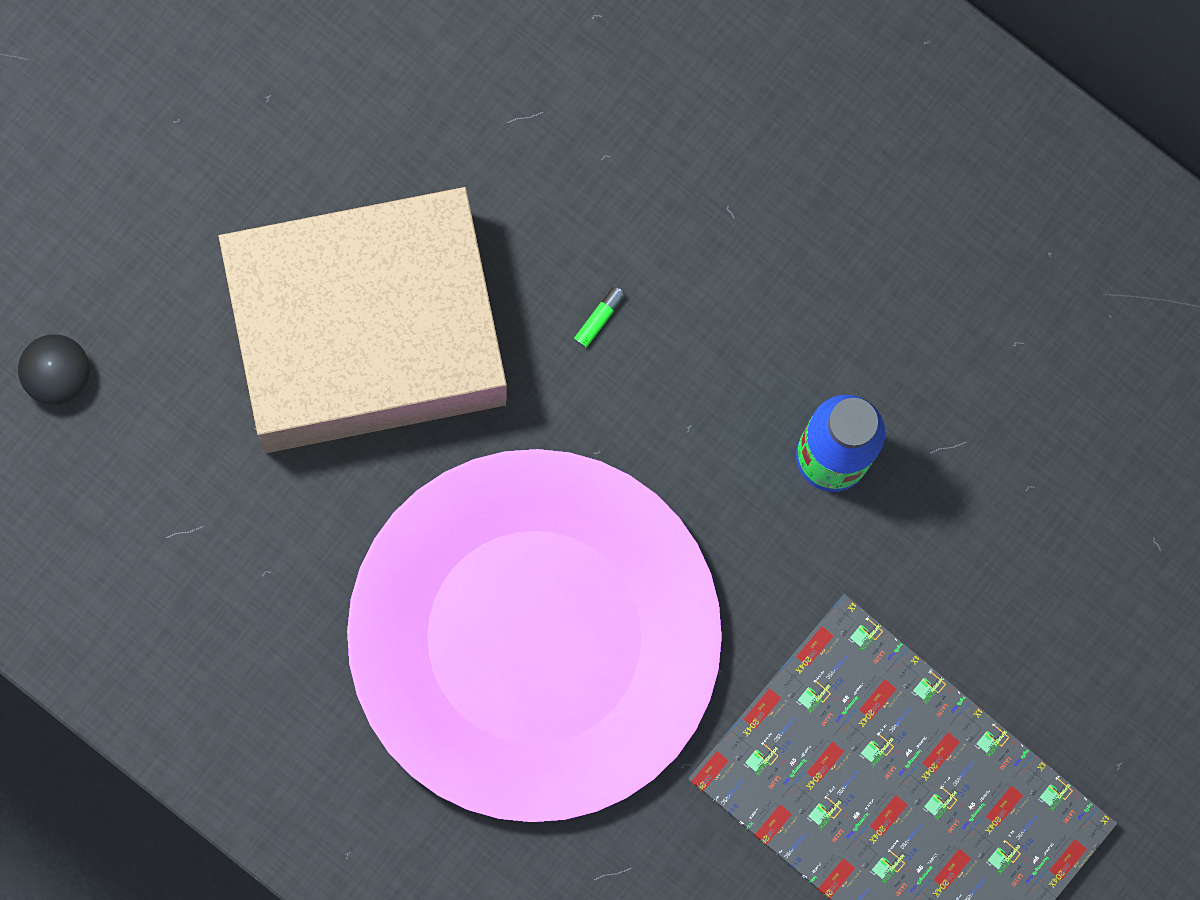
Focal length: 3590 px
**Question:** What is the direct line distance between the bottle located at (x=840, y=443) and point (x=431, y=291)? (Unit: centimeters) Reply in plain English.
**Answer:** Roughly 28 cm in a straight line.

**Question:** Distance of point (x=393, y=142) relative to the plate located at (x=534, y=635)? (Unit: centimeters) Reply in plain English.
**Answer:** Around 34 cm, point to point.

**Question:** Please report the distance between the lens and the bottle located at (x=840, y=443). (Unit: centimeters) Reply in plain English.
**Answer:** Roughly 224 cm.

